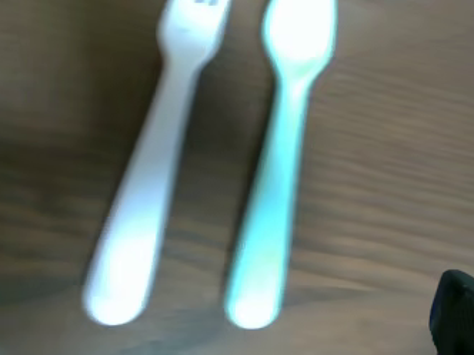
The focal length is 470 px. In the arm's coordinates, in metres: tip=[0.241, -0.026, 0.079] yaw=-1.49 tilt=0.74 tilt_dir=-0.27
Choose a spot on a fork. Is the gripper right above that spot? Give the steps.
Fork: at (193, 22)
Where the gripper would land: (134, 270)
Error right in the image ≈ 0.021 m
Error up in the image ≈ 0.104 m
Image right, in the arm's axes = (cos(yaw), sin(yaw)) = (cos(-1.49), sin(-1.49)) = (0.081, -0.997)
Image up, in the arm's axes = (-sin(yaw), cos(yaw)) = (0.997, 0.081)
Move = error right · image right + error up · image up = 0.021 · (0.081, -0.997) + 0.104 · (0.997, 0.081) = (0.105, -0.013) m
Goal = tip + move = (0.241, -0.026) + (0.105, -0.013) = (0.346, -0.039) m
Length of the move = √(0.105² + (-0.013)²) = 0.106 m
Lined up (within 0.02 m)? 0.106 ≥ 0.02, so no
